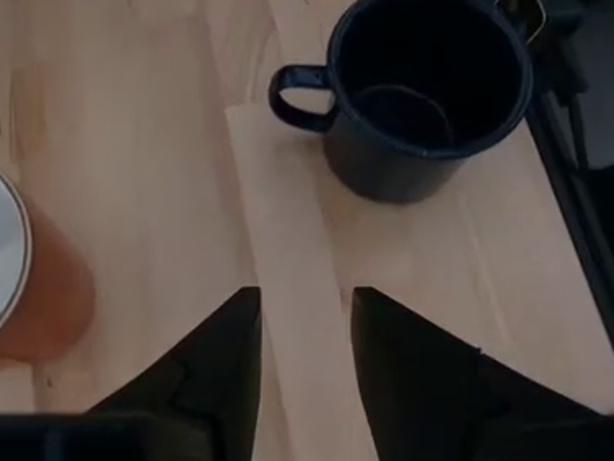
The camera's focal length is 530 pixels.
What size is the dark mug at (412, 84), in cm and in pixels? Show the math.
True span: about 12.1 cm
Endpoints: (327, 160), (495, 11)
Apparent span = sqrt((495 - 327)^2 + (160 - 11)^2) = 225 px
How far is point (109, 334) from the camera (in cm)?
30.7
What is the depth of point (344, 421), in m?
0.29
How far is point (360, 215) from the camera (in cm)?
33.1
